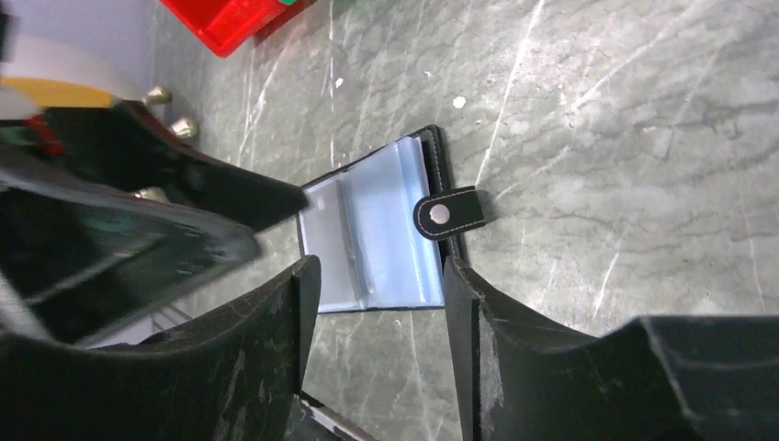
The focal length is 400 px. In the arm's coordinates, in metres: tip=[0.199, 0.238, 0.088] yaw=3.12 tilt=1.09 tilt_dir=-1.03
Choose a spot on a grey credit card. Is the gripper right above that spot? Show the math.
Grey credit card: pixel (325, 233)
Going straight down, the gripper lands at: (498, 252)
Error right in the picture ≈ -0.139 m
Error up in the picture ≈ 0.004 m
Picture right, in the arm's axes = (cos(yaw), sin(yaw)) = (cos(3.12), sin(3.12)) = (-1.000, 0.022)
Picture up, in the arm's axes = (-sin(yaw), cos(yaw)) = (-0.022, -1.000)
Move = error right × picture right + error up × picture up = -0.139 × (-1.000, 0.022) + 0.004 × (-0.022, -1.000) = (0.139, -0.007) m
Target = tip + move = (0.199, 0.238) + (0.139, -0.007) = (0.338, 0.231) m
Length of the move = √(0.139² + (-0.007)²) = 0.139 m
Lined up (within 0.02 m)? 0.139 ≥ 0.02, so no
